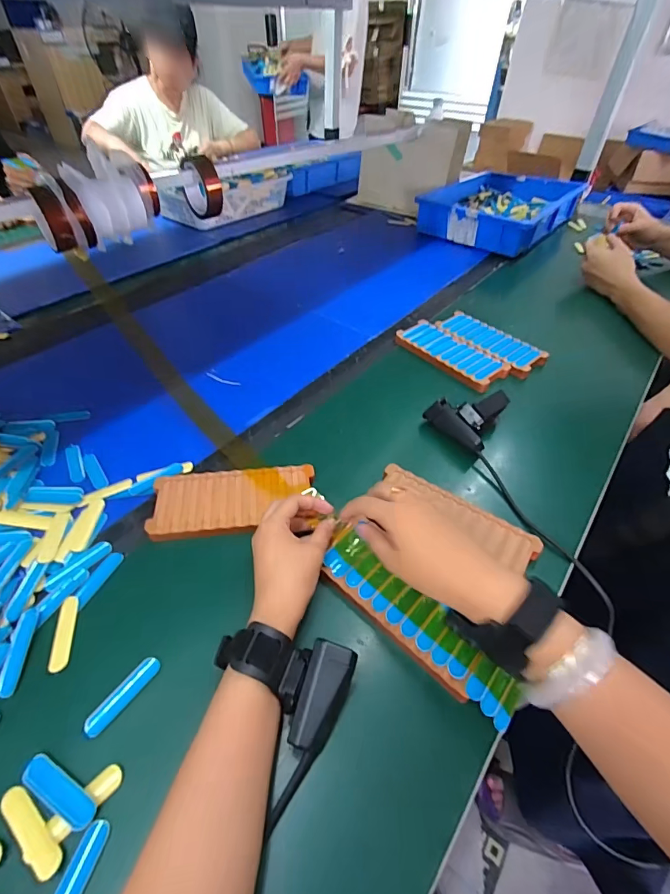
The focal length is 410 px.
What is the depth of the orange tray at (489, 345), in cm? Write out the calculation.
Edges: (441, 321), (536, 367)
Actual size ≈ 17.5 cm
Apparent size = √((536 - 441)² + (367 - 321)²) = 106 px
Distance from the camera = focal length × actual size / apparent size = 410 × 17.5 / 106 = 67.7 cm
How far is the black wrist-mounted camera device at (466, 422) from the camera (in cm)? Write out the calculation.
Edges: (422, 413), (484, 448)
Actual size ≈ 9.1 cm
Apparent size = √((484 - 422)² + (448 - 413)²) = 71 px
Distance from the camera = focal length × actual size / apparent size = 410 × 9.1 / 71 = 52.5 cm
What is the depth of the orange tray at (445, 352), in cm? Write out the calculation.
Edges: (402, 329), (496, 380)
Actual size ≈ 16.9 cm
Apparent size = √((496 - 402)² + (380 - 329)²) = 107 px
Distance from the camera = focal length × actual size / apparent size = 410 × 16.9 / 107 = 64.8 cm
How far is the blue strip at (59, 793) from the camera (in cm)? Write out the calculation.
Edges: (27, 764), (91, 823)
Actual size ≈ 5.9 cm
Apparent size = √((91 - 27)² + (823 - 764)²) = 87 px
Distance from the camera = focal length × actual size / apparent size = 410 × 5.9 / 87 = 27.8 cm
